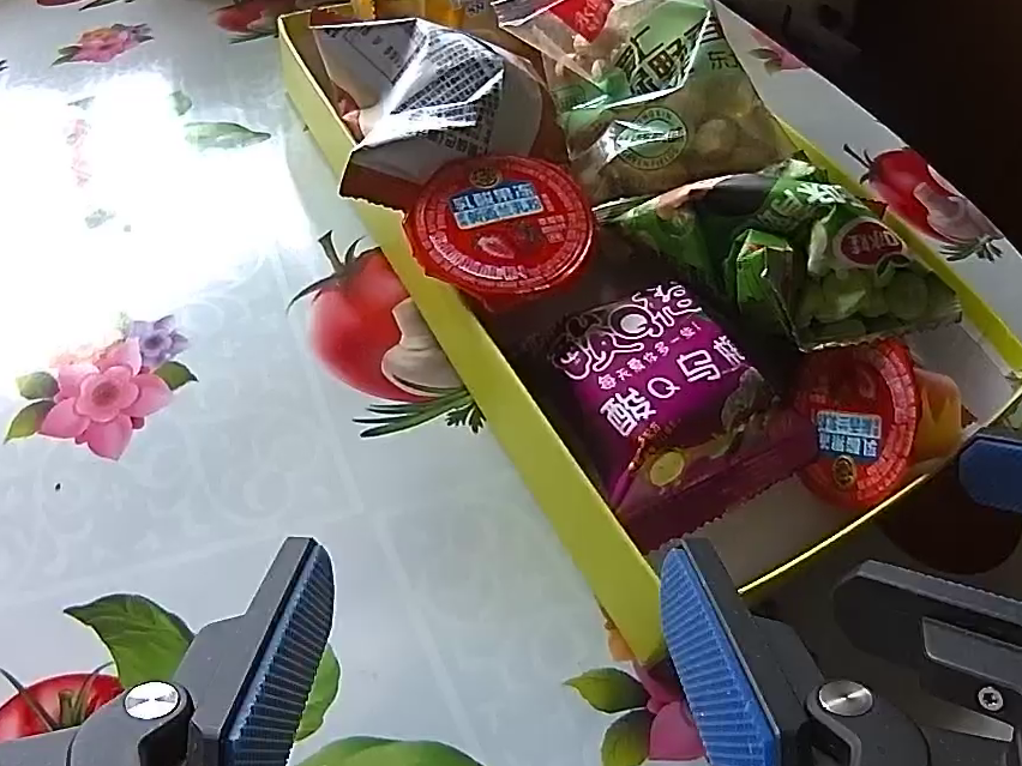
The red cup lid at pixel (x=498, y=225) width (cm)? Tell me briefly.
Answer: Looks like 4.7 centimeters.
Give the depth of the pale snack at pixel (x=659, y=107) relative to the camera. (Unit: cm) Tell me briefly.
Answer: About 19.8 centimeters from the camera.
